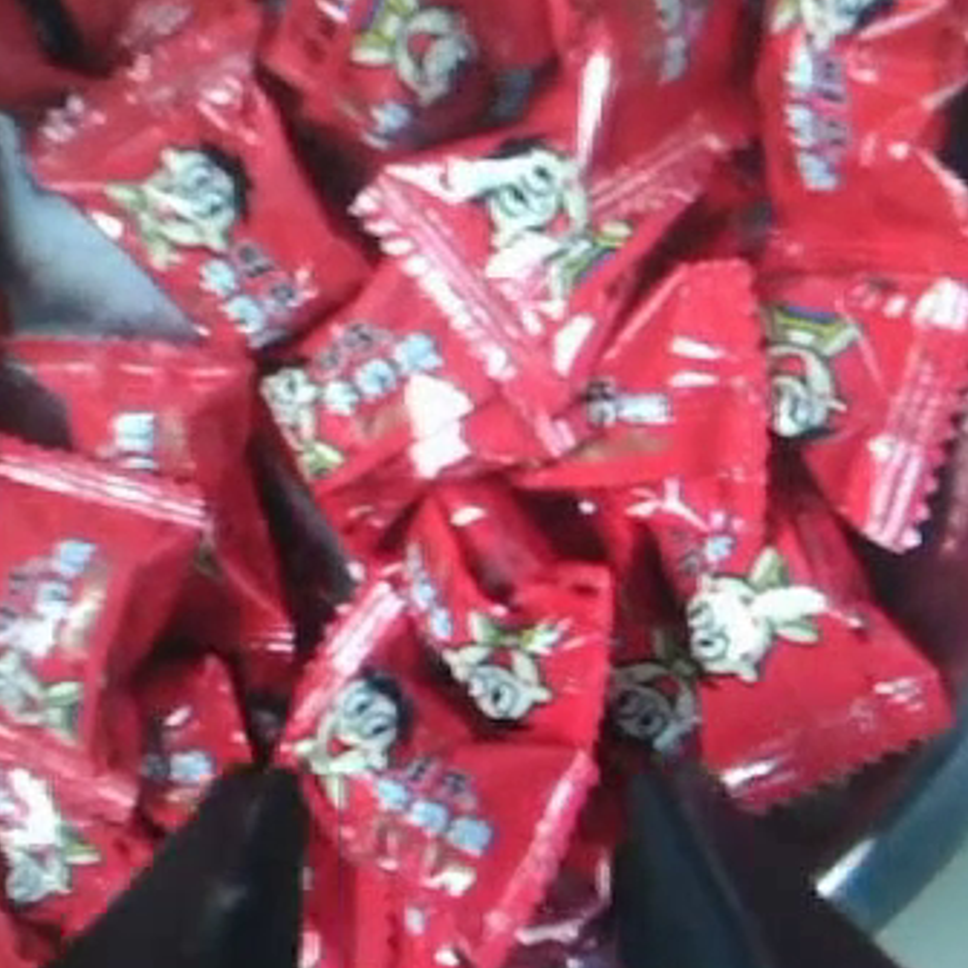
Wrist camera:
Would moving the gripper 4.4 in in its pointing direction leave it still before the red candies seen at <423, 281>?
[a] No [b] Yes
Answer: [a] No
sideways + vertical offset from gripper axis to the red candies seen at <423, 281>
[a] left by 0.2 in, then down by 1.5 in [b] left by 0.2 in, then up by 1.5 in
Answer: [b] left by 0.2 in, then up by 1.5 in
